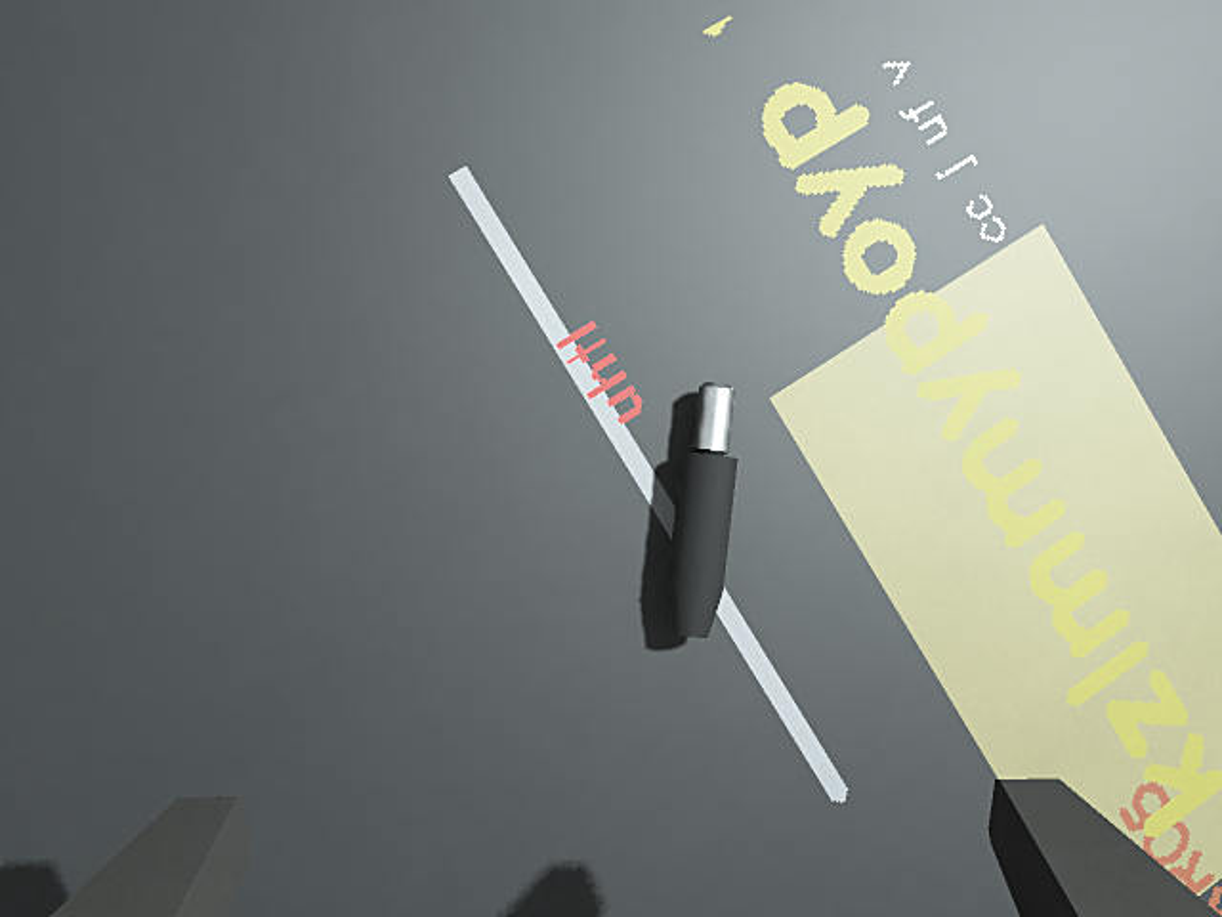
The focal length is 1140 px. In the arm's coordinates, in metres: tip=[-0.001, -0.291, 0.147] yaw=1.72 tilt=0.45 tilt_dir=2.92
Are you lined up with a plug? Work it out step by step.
Plug: pixel (703, 516)
Going straight down, the gripper lands at: (556, 713)
Error right in the picture ≈ 0.022 m
Error up in the picture ≈ 0.029 m
Picture right, in the arm's axes = (cos(yaw), sin(yaw)) = (cos(1.72), sin(1.72)) = (-0.149, 0.989)
Picture up, in the arm's axes = (-sin(yaw), cos(yaw)) = (-0.989, -0.149)
Move = error right × picture right + error up × picture up = 0.022 × (-0.149, 0.989) + 0.029 × (-0.989, -0.149) = (-0.032, 0.017) m
New position = tip + move = (-0.001, -0.291) + (-0.032, 0.017) = (-0.033, -0.274) m
Distance to move = √((-0.032)² + 0.017²) = 0.036 m
Lined up (within 0.02 m)? 0.036 ≥ 0.02, so no
